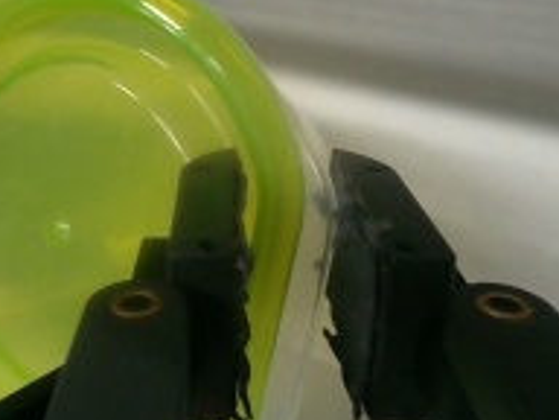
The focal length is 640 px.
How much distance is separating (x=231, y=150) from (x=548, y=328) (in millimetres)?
57

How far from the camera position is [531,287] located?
15.8 centimetres

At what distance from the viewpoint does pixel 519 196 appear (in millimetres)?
170

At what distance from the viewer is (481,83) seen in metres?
0.189

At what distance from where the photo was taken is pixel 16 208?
141mm

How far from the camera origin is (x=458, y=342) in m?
0.069

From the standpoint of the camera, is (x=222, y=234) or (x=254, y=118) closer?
(x=222, y=234)

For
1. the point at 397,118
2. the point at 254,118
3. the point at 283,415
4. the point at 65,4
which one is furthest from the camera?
the point at 397,118

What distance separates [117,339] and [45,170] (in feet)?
0.269

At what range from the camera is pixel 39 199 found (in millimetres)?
137

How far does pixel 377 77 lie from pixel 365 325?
134 mm

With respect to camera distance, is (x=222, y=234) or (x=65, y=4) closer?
(x=222, y=234)

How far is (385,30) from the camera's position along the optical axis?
209 millimetres

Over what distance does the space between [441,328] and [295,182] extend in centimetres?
3.4

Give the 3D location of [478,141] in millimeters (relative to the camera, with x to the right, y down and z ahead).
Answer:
(55, -19, 181)

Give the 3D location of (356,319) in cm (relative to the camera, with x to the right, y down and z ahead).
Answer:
(1.0, 1.4, 8.3)

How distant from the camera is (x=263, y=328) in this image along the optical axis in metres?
0.100

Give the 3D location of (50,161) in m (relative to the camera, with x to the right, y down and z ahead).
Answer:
(-0.050, -0.011, 0.134)

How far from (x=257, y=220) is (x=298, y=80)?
0.382 ft

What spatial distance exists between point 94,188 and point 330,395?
0.274 feet

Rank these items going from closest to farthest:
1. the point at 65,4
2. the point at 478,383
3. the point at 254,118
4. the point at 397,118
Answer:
the point at 478,383
the point at 254,118
the point at 65,4
the point at 397,118

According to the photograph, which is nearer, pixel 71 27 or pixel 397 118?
pixel 71 27

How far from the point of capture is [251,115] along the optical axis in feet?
0.346
